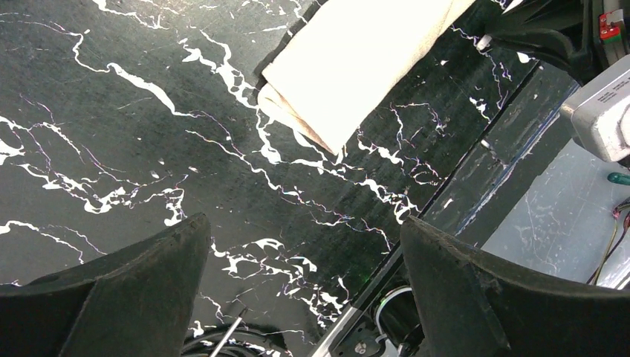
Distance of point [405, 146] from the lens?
around 31.5 cm
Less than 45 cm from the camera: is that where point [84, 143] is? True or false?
true
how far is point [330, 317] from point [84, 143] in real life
around 30.2 cm
